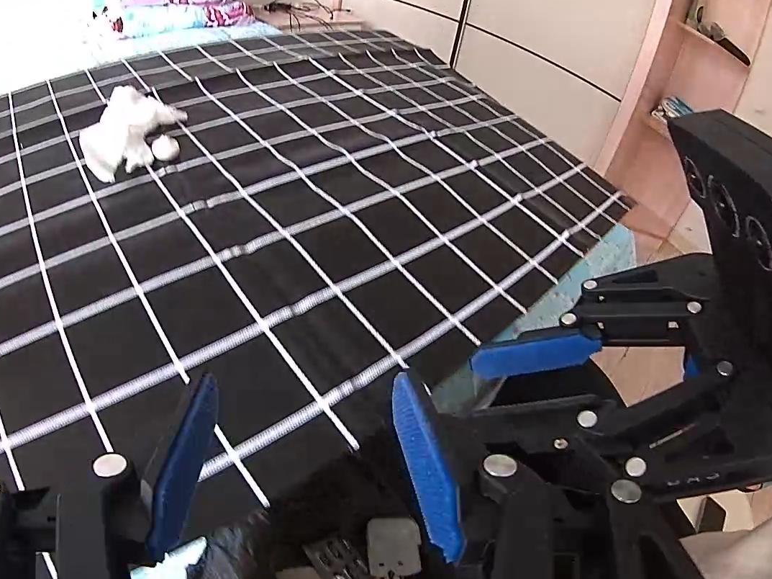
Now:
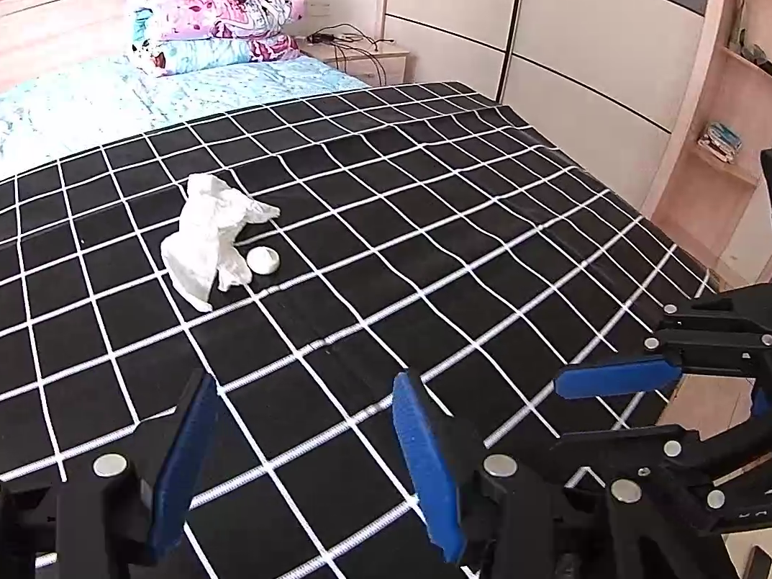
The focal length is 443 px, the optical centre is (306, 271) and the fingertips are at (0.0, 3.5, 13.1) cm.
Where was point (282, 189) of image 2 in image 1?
[195, 102]
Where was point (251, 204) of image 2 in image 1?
[161, 107]
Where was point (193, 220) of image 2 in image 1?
[110, 118]
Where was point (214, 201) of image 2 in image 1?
[130, 104]
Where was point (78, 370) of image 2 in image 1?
[4, 236]
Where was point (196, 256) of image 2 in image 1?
[109, 145]
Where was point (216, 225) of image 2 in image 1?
[128, 122]
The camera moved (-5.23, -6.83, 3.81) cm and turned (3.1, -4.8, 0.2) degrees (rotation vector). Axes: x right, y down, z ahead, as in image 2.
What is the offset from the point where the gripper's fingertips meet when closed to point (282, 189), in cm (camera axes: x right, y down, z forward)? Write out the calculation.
In image 1: (195, 102)
Lens distortion: too large to triangulate
Depth by eye ≈ 36.9 cm
Right of the camera = (x - centre x) * depth / focal length = (282 - 306) * 36.9 / 443 = -2.0 cm
Down from the camera = (y - centre y) * depth / focal length = (189 - 271) * 36.9 / 443 = -6.8 cm
Offset = (right, down, depth) - fingertips = (-2.0, -6.8, 36.9) - (0.0, 3.5, 13.1) = (-2.0, -10.3, 23.8) cm
Would the fingertips close on that exact spot? no
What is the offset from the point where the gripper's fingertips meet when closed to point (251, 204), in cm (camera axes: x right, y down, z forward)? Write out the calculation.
In image 1: (161, 107)
Lens distortion: too large to triangulate
Depth by eye ≈ 31.9 cm
Right of the camera = (x - centre x) * depth / focal length = (251 - 306) * 31.9 / 443 = -4.0 cm
Down from the camera = (y - centre y) * depth / focal length = (204 - 271) * 31.9 / 443 = -4.8 cm
Offset = (right, down, depth) - fingertips = (-4.0, -4.8, 31.9) - (0.0, 3.5, 13.1) = (-4.0, -8.3, 18.8) cm
Would the fingertips close on that exact spot? no
